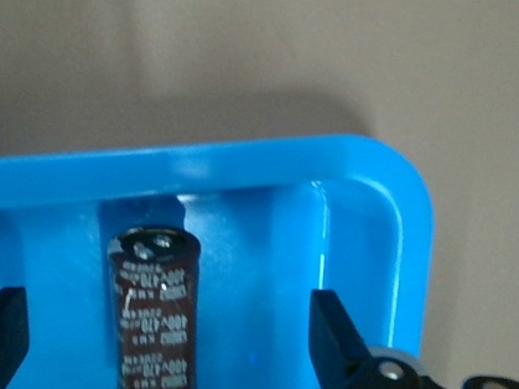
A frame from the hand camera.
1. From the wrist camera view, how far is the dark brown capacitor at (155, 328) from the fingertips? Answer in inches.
about 0.7 in
